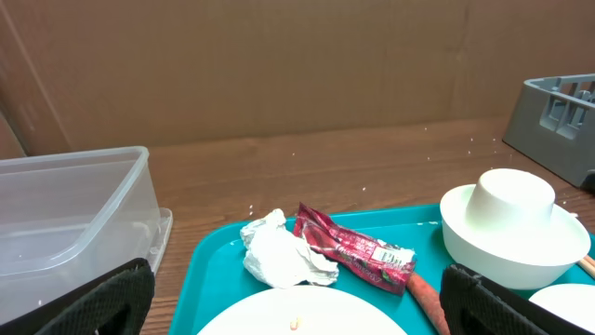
Q1. In the camera's view, which way would the red wrapper need to slide to line up with the tissue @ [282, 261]: right or left?
A1. left

Q2. Would at least one of these be false in the camera view: 'the red wrapper is right of the gripper', 'the gripper is left of the red wrapper'?
A2. no

